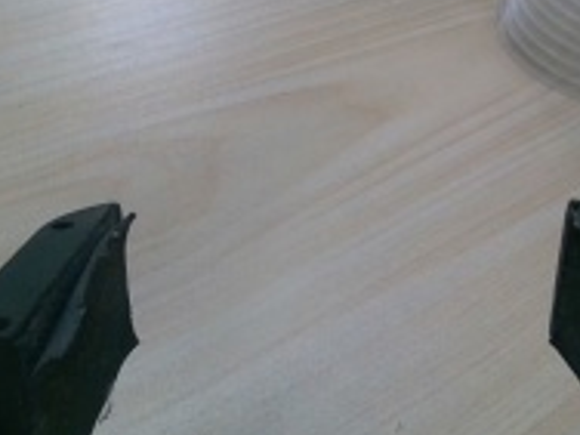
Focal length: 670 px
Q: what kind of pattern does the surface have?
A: it has a pale wood grain with streaks running diagonally.
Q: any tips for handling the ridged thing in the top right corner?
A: move the camera to see all of it first, then grip it gently in case it's flimsy.
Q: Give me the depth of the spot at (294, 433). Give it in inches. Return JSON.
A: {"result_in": 5.8}
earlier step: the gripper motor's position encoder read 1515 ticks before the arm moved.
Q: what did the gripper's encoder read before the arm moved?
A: it read 1515 ticks.
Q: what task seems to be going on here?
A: unclear, maybe reaching for something
